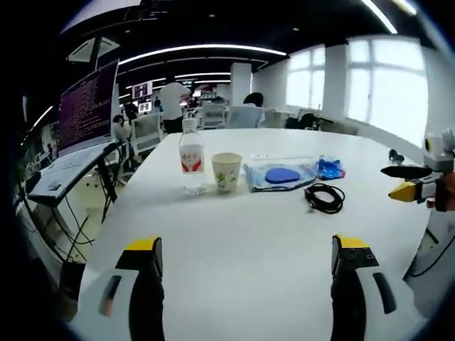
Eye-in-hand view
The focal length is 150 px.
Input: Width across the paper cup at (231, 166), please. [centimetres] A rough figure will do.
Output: About 6cm, judging by the image.
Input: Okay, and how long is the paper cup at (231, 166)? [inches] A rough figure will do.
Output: Probably 4in.
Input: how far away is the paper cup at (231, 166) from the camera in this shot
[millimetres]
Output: I'd estimate 342mm.
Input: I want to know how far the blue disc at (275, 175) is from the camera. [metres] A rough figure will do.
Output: Maybe 0.42m.
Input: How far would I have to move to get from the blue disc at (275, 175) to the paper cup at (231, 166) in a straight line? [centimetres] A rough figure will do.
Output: Roughly 15cm in a straight line.
